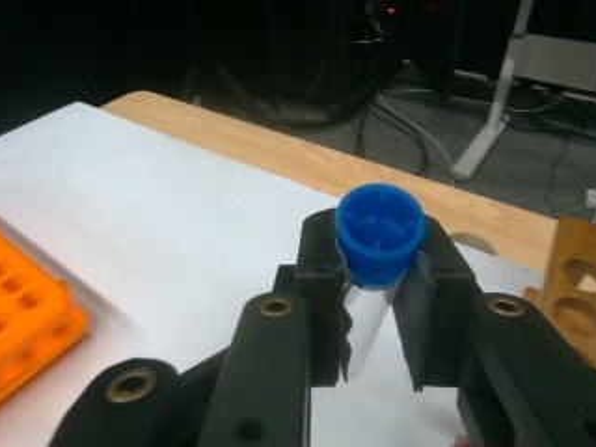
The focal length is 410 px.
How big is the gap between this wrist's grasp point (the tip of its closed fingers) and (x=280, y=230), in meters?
0.26

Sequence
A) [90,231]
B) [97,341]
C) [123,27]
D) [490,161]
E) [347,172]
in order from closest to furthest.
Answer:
[97,341]
[90,231]
[347,172]
[123,27]
[490,161]

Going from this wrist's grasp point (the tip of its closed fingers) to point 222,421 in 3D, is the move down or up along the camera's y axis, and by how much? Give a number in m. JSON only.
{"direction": "down", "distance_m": 0.016}

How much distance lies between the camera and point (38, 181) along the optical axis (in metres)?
0.45

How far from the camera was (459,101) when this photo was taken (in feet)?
5.96

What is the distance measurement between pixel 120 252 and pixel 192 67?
1351mm

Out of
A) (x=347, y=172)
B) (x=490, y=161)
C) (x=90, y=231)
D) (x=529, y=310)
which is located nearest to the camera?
(x=529, y=310)

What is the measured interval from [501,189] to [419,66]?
2.504 ft

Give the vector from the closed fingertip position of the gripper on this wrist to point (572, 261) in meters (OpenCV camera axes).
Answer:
(0.132, 0.014, 0.097)

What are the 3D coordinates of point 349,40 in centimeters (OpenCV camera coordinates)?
(19.4, -69.0, 150.7)

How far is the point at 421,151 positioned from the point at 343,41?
1.659ft

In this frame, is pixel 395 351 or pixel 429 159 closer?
pixel 395 351

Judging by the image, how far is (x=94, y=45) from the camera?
127.3cm

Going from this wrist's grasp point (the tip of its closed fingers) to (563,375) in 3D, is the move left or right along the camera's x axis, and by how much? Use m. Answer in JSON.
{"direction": "right", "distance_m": 0.018}

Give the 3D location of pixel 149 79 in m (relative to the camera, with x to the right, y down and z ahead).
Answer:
(-0.525, -0.515, 1.479)

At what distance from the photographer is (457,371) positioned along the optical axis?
77 mm

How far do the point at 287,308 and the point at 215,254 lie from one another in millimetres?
289

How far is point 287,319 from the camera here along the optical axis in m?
0.07

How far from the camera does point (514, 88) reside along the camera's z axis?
1.83 meters

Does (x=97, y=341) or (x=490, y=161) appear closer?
(x=97, y=341)

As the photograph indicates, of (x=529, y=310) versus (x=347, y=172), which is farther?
(x=347, y=172)

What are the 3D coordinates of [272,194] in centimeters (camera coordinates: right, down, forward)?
(-2.4, -2.9, 40.4)

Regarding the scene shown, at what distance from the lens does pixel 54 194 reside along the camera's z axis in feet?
1.41

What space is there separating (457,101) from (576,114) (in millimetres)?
501

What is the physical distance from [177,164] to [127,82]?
44.48 inches

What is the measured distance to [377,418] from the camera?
9.43 inches

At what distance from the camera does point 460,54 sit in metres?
1.90
